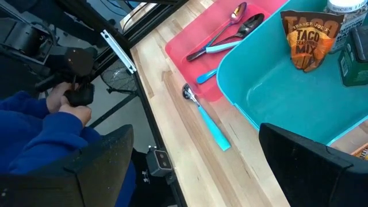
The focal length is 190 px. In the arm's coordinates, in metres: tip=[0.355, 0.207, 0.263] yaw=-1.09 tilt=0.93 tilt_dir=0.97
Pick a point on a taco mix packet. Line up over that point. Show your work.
Taco mix packet: pixel (308, 40)
Spot straight below the gripper: (272, 168)
Error right in the image ≈ 0.095 m
Error up in the image ≈ 0.188 m
Image right, in the arm's axes = (cos(yaw), sin(yaw)) = (cos(-1.09), sin(-1.09)) = (0.462, -0.887)
Image up, in the arm's axes = (-sin(yaw), cos(yaw)) = (0.887, 0.462)
Move = error right × image right + error up × image up = 0.095 × (0.462, -0.887) + 0.188 × (0.887, 0.462) = (0.211, 0.003) m
Goal = tip + move = (0.355, 0.207) + (0.211, 0.003) = (0.566, 0.210) m
Distance to move = √(0.211² + 0.003²) = 0.211 m
Lined up already (within 0.02 m)? 0.211 ≥ 0.02, so no
